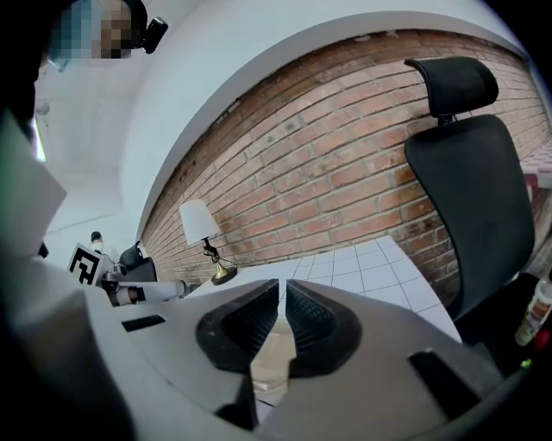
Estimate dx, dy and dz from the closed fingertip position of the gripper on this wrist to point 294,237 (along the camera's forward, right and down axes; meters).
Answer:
(0.382, 0.063, 0.023)

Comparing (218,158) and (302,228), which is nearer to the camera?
(302,228)

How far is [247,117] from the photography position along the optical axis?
44.6 centimetres

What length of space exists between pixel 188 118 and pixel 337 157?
1.966ft

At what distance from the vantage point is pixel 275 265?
492 mm

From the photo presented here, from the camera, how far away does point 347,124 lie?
0.329 meters

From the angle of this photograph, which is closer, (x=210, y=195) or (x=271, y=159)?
(x=271, y=159)

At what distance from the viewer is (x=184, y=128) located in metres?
0.417

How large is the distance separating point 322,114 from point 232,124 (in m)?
0.374

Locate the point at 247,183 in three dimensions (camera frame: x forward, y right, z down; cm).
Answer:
(51.4, -13.0, -14.0)

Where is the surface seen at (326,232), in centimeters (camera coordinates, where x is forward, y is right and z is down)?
(43.6, 16.2, 5.4)

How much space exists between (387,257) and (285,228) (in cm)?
34.4

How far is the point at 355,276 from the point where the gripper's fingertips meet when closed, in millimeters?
239

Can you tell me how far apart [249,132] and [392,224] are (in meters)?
0.614

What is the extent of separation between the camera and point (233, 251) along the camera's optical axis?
64.5 cm

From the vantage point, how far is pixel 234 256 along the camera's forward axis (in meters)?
0.652

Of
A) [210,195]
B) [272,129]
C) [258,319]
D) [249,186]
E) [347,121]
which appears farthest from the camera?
[210,195]

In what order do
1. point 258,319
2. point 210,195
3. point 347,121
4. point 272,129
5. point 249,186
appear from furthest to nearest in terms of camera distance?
point 210,195 > point 249,186 > point 272,129 > point 347,121 > point 258,319

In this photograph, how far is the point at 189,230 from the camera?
0.478 m

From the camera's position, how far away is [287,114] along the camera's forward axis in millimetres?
390

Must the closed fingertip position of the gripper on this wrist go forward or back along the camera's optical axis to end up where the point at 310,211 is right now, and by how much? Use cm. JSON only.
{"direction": "forward", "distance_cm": 33.4}

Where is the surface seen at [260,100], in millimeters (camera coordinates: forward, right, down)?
(408, -74, -460)

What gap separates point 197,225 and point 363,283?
0.579 m

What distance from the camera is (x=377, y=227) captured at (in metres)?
0.364

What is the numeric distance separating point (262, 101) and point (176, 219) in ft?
3.163

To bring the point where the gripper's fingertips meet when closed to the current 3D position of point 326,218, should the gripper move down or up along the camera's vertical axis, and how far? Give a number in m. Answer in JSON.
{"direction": "up", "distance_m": 0.050}
